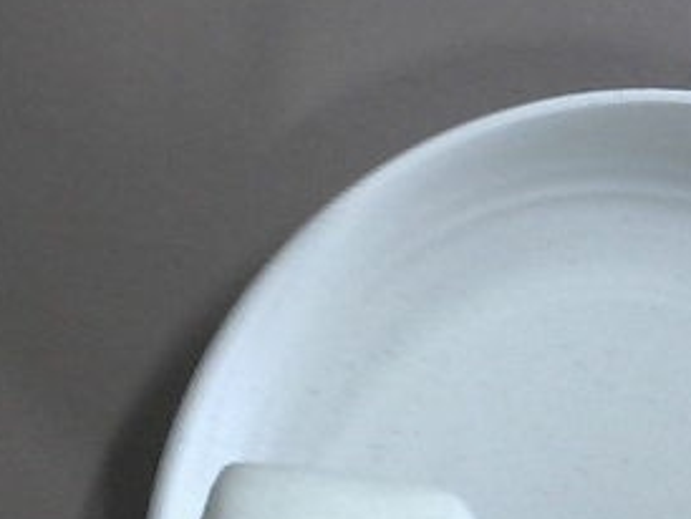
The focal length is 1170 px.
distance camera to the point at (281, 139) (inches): 10.2
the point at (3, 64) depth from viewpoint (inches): 9.9
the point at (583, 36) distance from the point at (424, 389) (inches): 3.5
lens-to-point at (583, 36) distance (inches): 10.7
